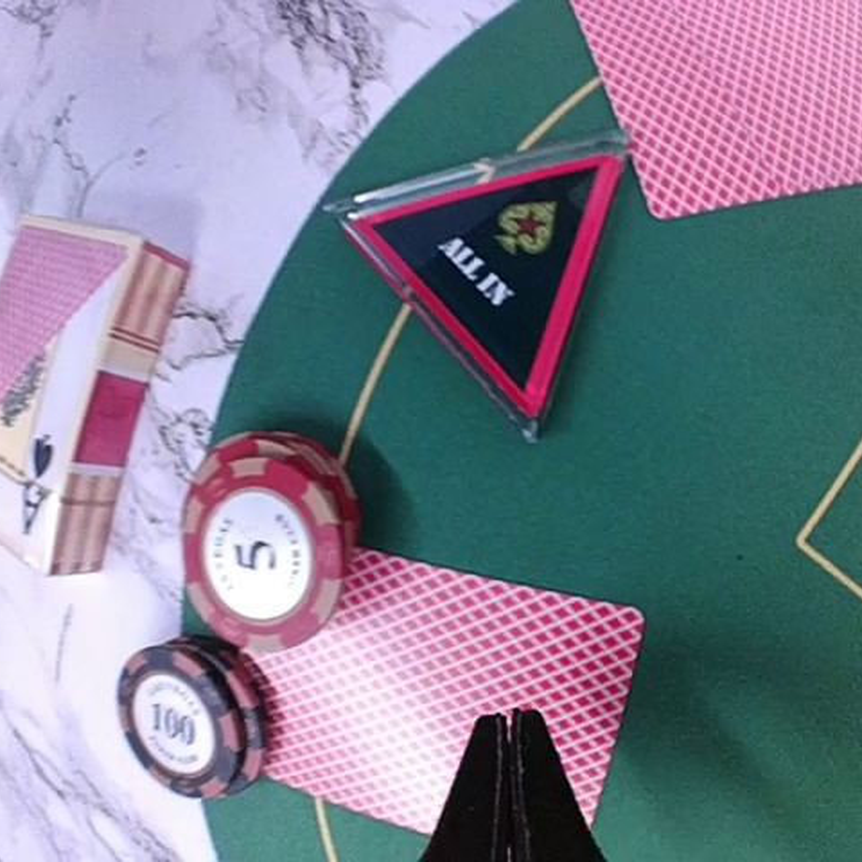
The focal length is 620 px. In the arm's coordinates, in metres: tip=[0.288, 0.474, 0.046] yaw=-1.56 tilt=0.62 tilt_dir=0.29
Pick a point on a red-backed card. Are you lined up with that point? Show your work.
Red-backed card: at (428, 647)
Spot straight below the gripper: (533, 695)
Offset right in the image ≈ -0.022 m
Offset up in the image ≈ 0.010 m
Image right, in the arm's axes = (cos(yaw), sin(yaw)) = (cos(-1.56), sin(-1.56)) = (0.011, -1.000)
Image up, in the arm's axes = (-sin(yaw), cos(yaw)) = (1.000, 0.011)
Move = offset right × image right + offset up × image up = -0.022 × (0.011, -1.000) + 0.010 × (1.000, 0.011) = (0.010, 0.022) m
Goal = tip + move = (0.288, 0.474) + (0.010, 0.022) = (0.298, 0.496) m
Distance to move = √(0.010² + 0.022²) = 0.024 m
Lined up (within 0.02 m)? 0.024 ≥ 0.02, so no
